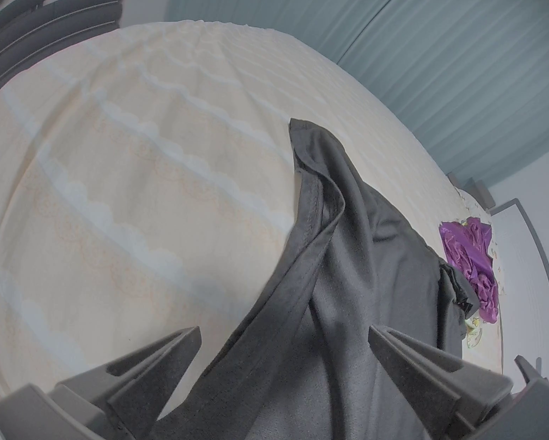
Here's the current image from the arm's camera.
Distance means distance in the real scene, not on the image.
(1) From the point at (359, 295), how far is the point at (164, 342)?
Solution: about 13.0 cm
(2) For this image, is the point at (359, 295) less than 21 cm away from the camera?
Solution: yes
(3) distance camera the point at (433, 145)
Solution: about 114.3 cm
(4) I want to know how far the point at (334, 243) is from the point at (422, 168).
Solution: about 67.3 cm
(5) Of the point at (173, 277) and the point at (334, 243), which one is farther from the camera?
Solution: the point at (334, 243)
(6) How much distance lies between the point at (173, 277) and the point at (433, 145), point to point?
Solution: about 182.6 cm
(7) Between the point at (164, 342) and the point at (205, 275), which is at greater depth?
Solution: the point at (205, 275)
(8) For this image, determine the depth of the point at (422, 168).
Solution: about 55.2 cm
